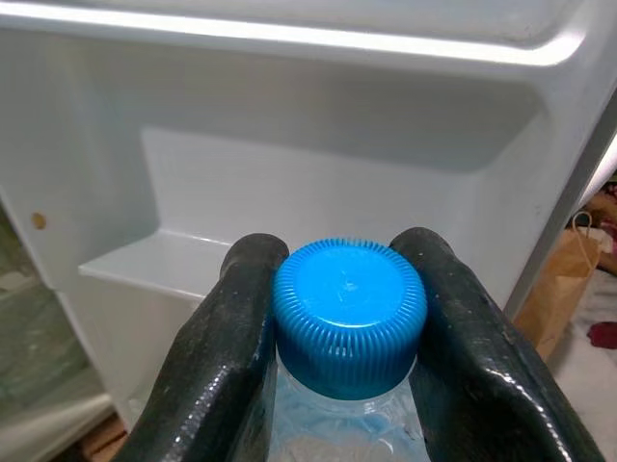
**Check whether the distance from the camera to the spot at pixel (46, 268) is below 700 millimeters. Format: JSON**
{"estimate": true}

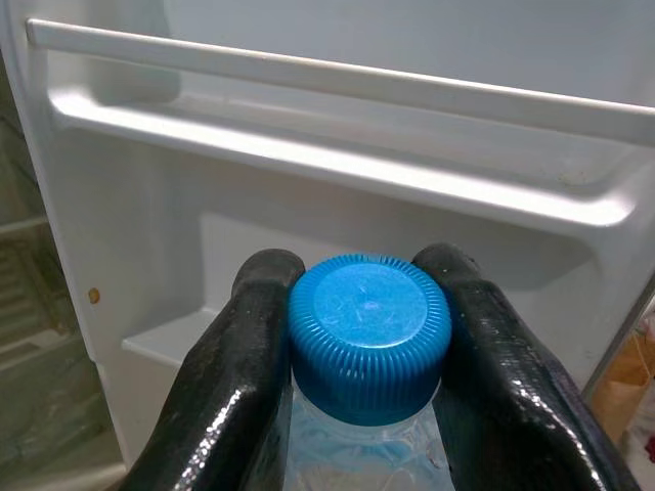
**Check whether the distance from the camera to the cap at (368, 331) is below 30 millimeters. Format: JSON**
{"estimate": false}

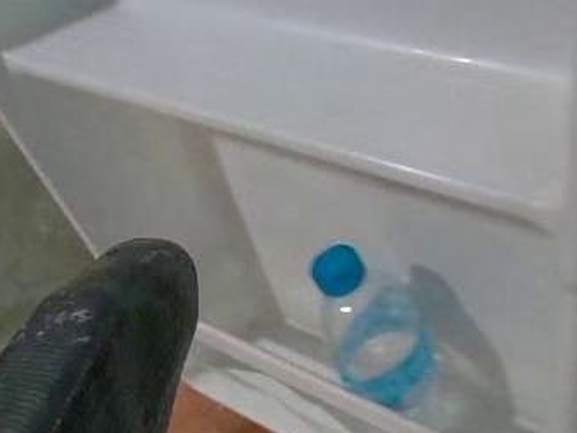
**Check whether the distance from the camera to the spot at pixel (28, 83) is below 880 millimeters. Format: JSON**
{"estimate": true}

